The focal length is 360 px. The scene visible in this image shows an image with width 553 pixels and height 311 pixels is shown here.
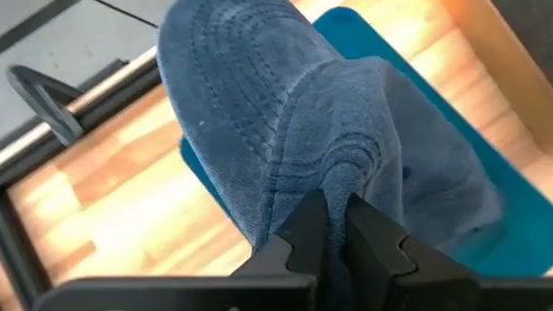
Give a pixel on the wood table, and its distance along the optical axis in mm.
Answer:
(109, 204), 369 mm

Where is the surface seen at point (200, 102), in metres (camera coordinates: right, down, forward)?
(-0.029, -0.020, 0.137)

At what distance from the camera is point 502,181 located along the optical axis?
239 millimetres

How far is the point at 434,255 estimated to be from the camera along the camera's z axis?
0.209 ft

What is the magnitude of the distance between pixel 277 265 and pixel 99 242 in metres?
0.354

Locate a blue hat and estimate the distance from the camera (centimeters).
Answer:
[297,133], 12.1 centimeters

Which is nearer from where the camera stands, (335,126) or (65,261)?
(335,126)

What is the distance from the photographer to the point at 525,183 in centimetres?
23.5

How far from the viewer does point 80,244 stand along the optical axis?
0.368 metres

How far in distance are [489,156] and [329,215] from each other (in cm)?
19.4

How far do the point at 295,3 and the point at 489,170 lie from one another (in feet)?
0.817

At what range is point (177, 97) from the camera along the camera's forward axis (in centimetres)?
14.0

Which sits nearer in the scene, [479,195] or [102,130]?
[479,195]

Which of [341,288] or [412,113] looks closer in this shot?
[341,288]

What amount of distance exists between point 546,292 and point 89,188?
0.405m

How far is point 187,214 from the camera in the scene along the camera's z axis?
1.163ft

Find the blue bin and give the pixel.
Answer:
[518,215]

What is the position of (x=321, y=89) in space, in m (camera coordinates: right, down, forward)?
(0.016, -0.024, 0.128)

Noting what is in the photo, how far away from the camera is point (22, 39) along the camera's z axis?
1.450 metres

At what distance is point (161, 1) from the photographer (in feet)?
4.543
